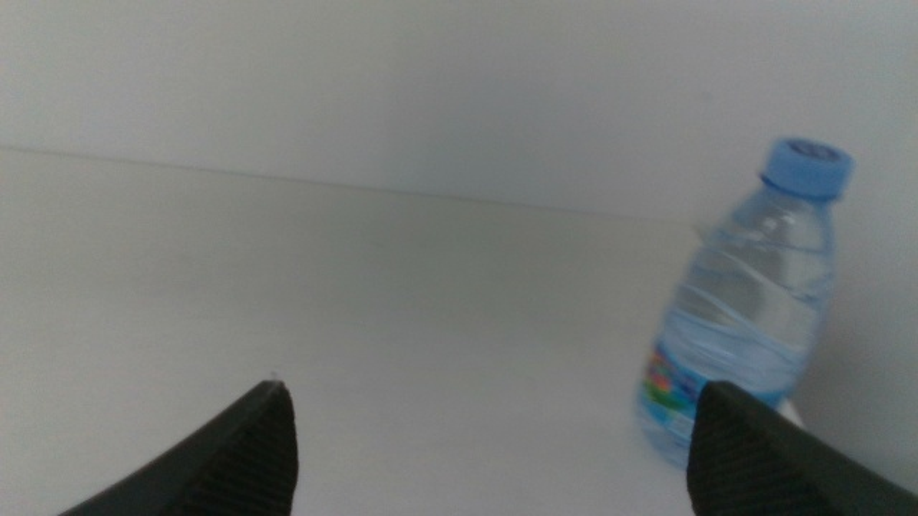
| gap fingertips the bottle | 21 centimeters. |
